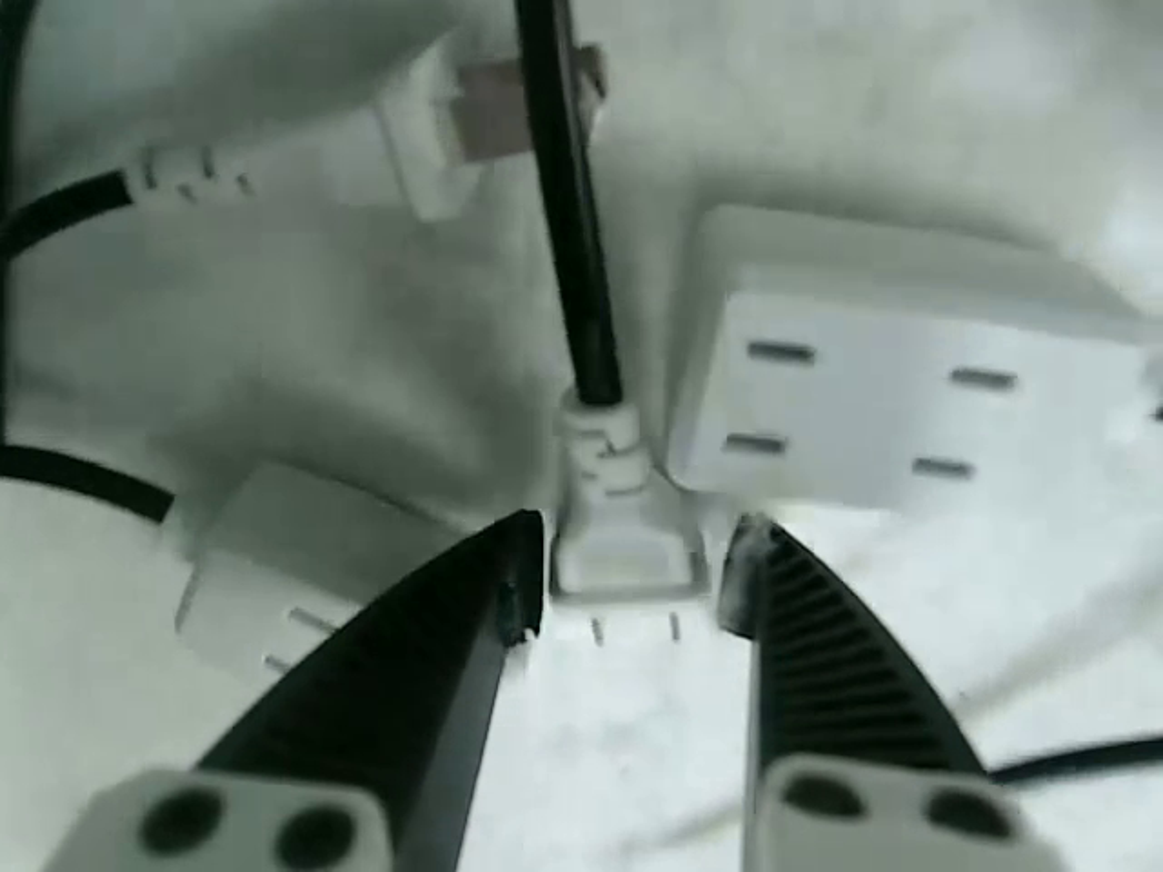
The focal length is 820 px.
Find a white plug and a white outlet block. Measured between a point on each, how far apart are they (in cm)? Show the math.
White plug: pixel (627, 545), depth ≈ 12.1 cm
White outlet block: pixel (874, 364), depth ≈ 10.1 cm
Offset in the image plane ≈ 3.8 cm
Depth offset = 12.1 − 10.1 = 2.0 cm
Total distance = √(offset in the image plane² + depth offset²) = √(3.8² + 2.0²) = 4.3 cm
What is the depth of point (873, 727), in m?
0.087
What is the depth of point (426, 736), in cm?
8.7
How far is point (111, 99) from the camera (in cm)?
10.8
